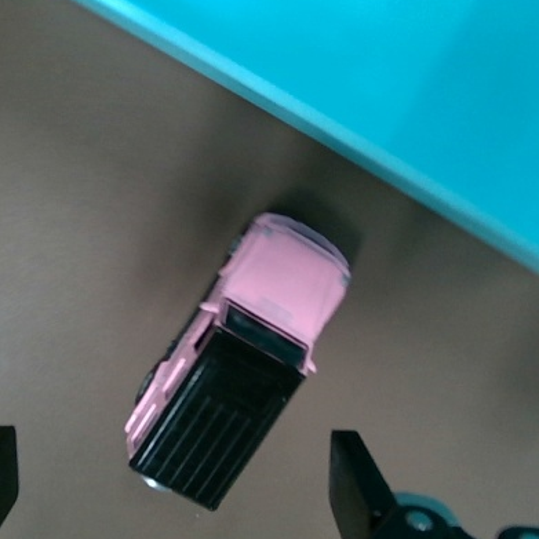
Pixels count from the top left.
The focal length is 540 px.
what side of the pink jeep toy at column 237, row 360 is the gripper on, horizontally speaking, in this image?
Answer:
Left.
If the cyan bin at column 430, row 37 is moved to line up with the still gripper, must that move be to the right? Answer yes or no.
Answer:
No.
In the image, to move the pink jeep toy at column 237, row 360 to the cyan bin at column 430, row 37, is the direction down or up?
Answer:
Up.
